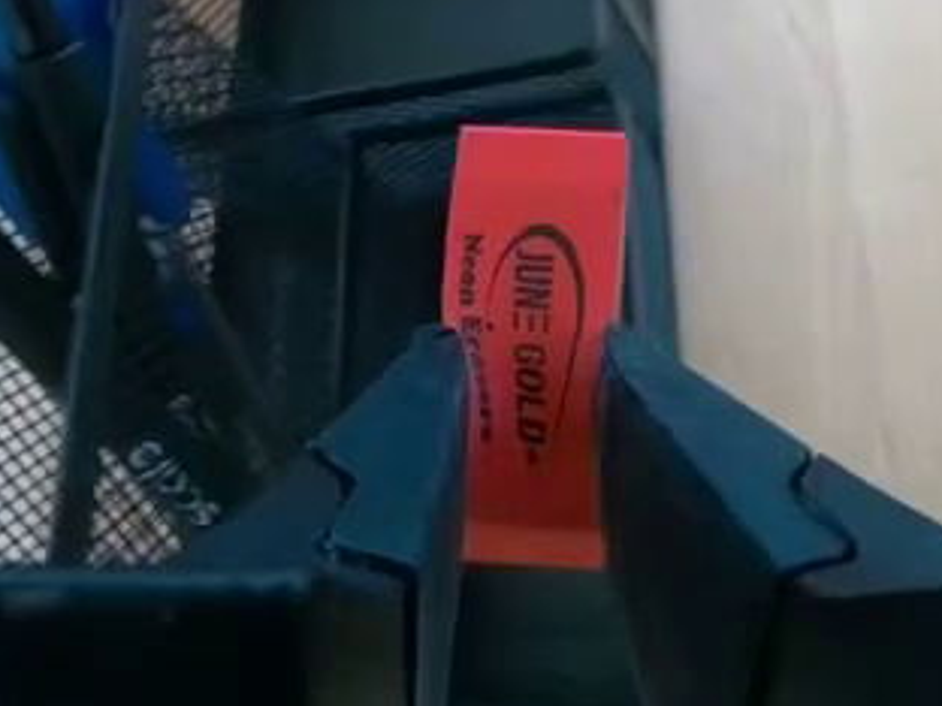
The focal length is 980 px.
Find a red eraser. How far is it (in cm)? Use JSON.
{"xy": [535, 336], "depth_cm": 10.6}
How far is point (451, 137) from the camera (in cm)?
18.0
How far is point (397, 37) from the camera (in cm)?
23.1
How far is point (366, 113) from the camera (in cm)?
17.5
